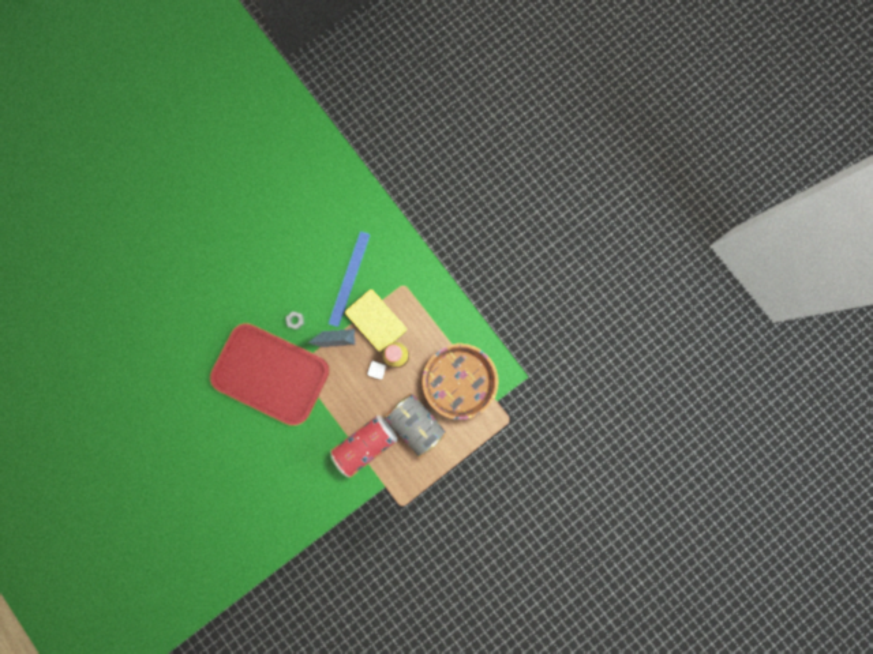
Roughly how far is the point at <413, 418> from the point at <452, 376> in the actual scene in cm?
13.3

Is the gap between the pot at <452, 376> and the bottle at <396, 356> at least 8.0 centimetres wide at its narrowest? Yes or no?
no

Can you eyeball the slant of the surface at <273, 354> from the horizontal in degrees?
0

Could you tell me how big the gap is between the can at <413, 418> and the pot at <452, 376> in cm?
1.7

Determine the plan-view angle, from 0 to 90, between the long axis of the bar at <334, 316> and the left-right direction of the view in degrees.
72

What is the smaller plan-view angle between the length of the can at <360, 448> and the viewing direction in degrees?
52

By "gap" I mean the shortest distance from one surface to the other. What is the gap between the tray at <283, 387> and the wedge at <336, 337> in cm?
2.1

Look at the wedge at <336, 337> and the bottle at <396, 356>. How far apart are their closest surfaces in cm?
7.0

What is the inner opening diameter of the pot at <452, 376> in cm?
13.8

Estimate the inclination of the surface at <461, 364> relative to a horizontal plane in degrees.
0

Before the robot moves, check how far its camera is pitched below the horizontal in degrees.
84

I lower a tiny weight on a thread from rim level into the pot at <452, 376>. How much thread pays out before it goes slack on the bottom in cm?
6.8

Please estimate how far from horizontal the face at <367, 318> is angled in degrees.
0

